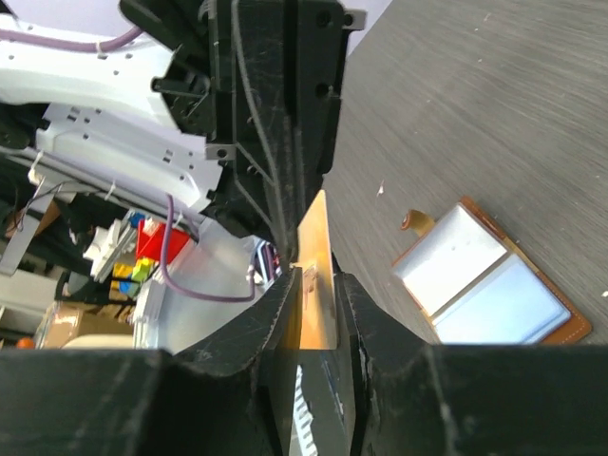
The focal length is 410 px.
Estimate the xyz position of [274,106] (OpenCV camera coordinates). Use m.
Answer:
(-0.014, -0.057, 0.194)

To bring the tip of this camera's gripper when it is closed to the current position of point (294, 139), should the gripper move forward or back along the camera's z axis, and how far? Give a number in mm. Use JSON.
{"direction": "forward", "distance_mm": 48}

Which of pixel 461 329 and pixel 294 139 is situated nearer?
pixel 294 139

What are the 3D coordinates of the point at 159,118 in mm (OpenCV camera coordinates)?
(-123, -94, 356)

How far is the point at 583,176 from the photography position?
32.1 cm

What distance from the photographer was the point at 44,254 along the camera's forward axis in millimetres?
1496

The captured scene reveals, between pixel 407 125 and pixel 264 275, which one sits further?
pixel 264 275

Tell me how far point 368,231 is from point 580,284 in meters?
0.246

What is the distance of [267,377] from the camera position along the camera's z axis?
0.204ft

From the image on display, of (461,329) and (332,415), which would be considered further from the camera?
(332,415)

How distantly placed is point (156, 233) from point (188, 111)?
0.633 metres

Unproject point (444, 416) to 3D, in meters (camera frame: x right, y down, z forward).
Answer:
(0.010, 0.014, 0.030)

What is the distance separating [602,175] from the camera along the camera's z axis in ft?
1.017

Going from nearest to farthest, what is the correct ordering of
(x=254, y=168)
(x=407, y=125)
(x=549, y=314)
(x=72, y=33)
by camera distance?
(x=254, y=168)
(x=549, y=314)
(x=72, y=33)
(x=407, y=125)

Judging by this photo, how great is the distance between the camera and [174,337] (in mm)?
809

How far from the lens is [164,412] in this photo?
1.28 inches

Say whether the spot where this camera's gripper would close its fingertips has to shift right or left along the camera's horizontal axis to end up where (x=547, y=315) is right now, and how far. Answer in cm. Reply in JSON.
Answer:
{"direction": "right", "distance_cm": 17.5}

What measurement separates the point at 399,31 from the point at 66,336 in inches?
115.51

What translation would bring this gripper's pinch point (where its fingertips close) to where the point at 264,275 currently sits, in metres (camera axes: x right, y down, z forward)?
(-0.064, 0.055, 0.488)

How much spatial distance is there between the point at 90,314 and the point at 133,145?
2.785 m

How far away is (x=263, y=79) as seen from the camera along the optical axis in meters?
0.192

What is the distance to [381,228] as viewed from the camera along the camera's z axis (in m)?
0.482

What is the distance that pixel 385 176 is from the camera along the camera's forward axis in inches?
20.26

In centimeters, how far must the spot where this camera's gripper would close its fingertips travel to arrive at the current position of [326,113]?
9.0

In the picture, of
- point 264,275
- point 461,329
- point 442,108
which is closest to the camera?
point 461,329

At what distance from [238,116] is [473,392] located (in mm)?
207

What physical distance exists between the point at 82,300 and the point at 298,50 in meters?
1.882
